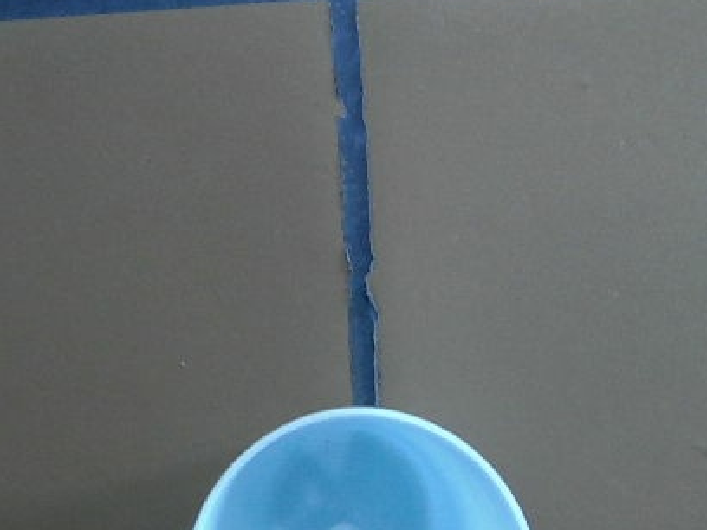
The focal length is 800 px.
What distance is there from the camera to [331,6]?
276mm

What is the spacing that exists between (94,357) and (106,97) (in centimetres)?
8.9

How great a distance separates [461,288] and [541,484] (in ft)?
0.22

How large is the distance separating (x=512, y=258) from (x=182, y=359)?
114mm

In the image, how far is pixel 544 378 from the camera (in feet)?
0.87

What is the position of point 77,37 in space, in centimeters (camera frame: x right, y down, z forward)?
(-9.6, -7.9, 27.1)

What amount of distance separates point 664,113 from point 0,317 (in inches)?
9.18

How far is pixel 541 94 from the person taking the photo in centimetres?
27.5

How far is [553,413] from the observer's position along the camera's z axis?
265mm

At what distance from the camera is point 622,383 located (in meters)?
0.27

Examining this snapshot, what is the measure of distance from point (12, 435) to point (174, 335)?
2.44 inches

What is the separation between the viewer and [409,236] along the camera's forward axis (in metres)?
0.27

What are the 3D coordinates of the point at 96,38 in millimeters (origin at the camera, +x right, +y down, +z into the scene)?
(-89, -78, 272)

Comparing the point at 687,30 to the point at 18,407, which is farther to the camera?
the point at 687,30

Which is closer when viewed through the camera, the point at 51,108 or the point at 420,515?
the point at 420,515

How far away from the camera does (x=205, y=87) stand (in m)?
0.27

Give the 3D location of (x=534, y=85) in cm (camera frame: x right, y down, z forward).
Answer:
(6.1, -6.1, 27.6)

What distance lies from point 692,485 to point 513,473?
0.187 ft

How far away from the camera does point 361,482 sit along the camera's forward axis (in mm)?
251

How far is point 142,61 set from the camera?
0.27 metres
